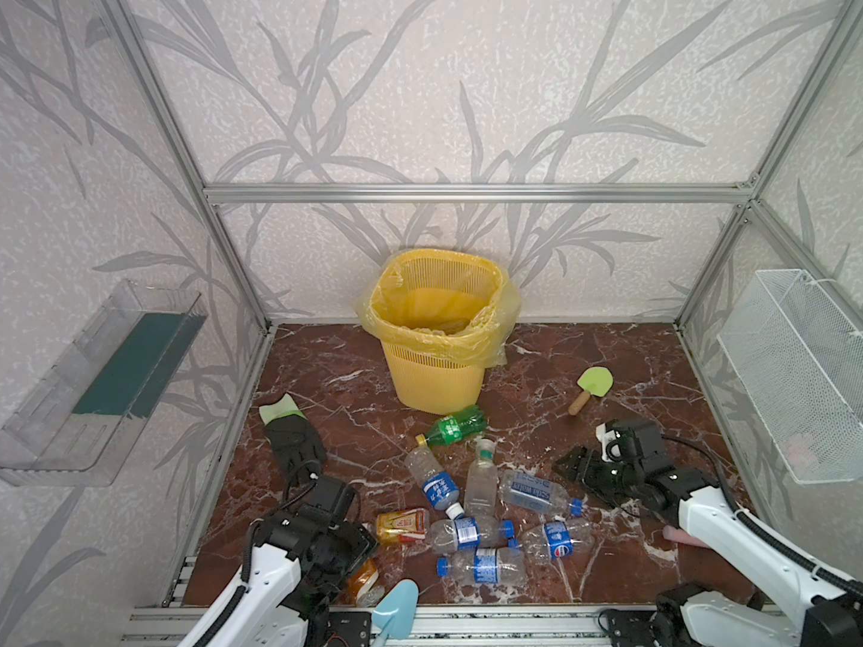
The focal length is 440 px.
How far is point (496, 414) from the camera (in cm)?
105.6
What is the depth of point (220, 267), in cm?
108.1
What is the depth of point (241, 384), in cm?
116.4
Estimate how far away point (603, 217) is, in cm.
104.8
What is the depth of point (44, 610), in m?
0.616
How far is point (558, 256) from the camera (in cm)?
113.7
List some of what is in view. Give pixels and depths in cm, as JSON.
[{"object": "green trowel wooden handle", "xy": [598, 380], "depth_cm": 110.7}, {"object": "green plastic soda bottle", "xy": [470, 421], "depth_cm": 97.3}, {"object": "aluminium frame rail", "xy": [215, 193], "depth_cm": 96.1}]
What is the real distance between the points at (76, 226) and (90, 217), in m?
0.033
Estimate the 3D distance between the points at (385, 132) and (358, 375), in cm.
56.2
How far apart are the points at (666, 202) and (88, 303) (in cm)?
115.1
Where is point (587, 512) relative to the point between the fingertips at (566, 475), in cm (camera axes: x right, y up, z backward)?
5.3, -8.5, -3.6
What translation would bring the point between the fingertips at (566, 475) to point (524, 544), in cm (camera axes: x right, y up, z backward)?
-8.5, -12.4, 2.6
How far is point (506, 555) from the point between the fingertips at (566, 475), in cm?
18.7
